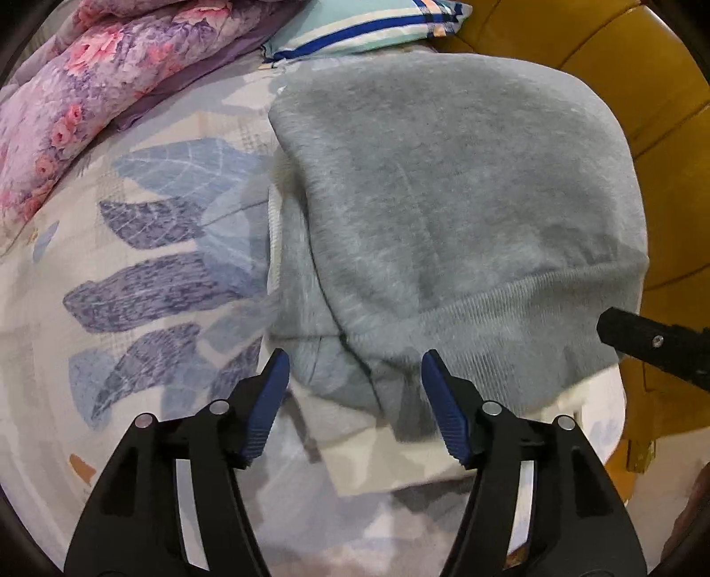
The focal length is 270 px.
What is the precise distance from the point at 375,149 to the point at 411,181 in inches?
1.02

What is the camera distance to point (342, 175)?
13.0 cm

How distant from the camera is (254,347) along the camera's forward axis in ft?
0.538

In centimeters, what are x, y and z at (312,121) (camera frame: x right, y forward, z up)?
(-2.2, 13.0, 9.2)

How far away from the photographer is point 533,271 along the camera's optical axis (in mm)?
124

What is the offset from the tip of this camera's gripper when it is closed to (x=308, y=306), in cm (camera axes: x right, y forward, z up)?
(-2.1, 0.2, 2.6)

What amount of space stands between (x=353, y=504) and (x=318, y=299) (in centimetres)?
14.4

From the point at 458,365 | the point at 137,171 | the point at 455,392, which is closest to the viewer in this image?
the point at 455,392

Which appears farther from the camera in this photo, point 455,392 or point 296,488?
point 296,488

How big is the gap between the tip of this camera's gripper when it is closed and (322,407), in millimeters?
32

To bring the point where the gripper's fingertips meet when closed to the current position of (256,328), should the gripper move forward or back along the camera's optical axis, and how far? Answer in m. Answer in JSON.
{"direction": "forward", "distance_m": 0.038}

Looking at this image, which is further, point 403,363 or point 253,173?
point 253,173

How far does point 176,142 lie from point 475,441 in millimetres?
301

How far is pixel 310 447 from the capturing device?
0.497ft

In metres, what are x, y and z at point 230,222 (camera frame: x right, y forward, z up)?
(-0.089, 0.182, 0.048)

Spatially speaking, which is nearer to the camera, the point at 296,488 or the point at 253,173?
the point at 296,488

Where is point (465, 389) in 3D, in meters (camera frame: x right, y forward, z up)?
(0.038, 0.082, -0.034)

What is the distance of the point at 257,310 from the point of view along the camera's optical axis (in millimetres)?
171

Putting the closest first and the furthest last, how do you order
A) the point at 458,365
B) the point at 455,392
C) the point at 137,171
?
the point at 455,392
the point at 458,365
the point at 137,171

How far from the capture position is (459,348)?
0.401 ft

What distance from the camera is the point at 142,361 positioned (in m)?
0.145

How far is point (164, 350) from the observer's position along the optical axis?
5.93 inches

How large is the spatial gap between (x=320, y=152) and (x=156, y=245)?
0.469 ft

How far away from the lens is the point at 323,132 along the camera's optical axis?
130 millimetres

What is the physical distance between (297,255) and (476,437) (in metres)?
0.112

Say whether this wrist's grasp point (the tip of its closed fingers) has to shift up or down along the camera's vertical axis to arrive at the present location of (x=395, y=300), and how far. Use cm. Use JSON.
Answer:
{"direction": "up", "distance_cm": 2.9}

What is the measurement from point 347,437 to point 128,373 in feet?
0.522
